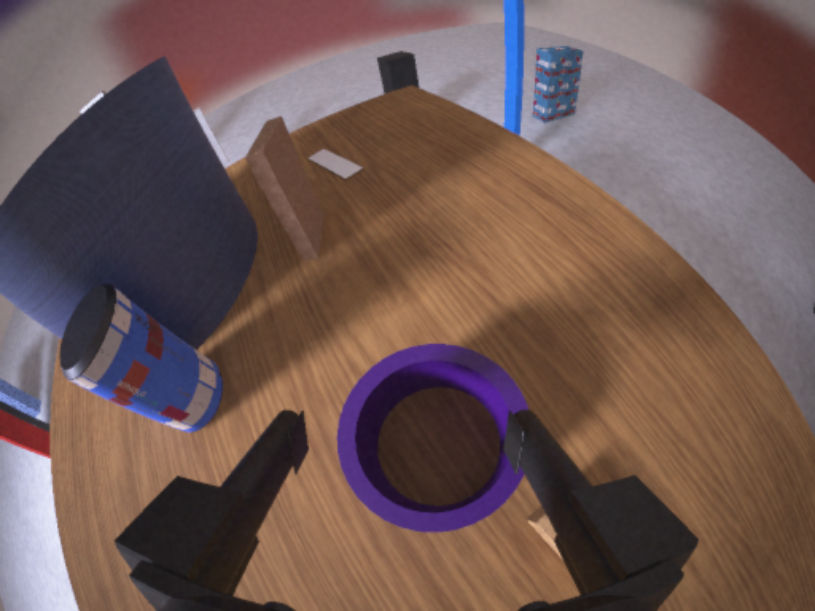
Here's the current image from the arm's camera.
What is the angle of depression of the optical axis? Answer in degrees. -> 57°
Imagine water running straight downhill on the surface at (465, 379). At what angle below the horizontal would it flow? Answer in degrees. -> 90°
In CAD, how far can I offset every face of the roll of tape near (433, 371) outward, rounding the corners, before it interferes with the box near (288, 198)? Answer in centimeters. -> 14.0 centimetres
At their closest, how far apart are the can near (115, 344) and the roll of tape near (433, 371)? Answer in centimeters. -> 12.0 centimetres
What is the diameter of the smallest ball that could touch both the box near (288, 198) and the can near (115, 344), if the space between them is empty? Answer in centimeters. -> 12.1 centimetres
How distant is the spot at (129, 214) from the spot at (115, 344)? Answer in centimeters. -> 8.8 centimetres
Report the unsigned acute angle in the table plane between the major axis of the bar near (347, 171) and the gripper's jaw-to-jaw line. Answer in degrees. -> 47°
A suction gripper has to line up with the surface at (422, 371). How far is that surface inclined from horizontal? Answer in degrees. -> 90°
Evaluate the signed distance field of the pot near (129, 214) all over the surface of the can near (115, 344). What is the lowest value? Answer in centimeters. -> 0.7 centimetres
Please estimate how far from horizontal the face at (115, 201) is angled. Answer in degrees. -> 90°
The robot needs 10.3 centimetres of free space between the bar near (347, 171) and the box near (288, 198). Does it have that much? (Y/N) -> N
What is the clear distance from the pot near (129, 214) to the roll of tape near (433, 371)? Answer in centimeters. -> 16.6 centimetres
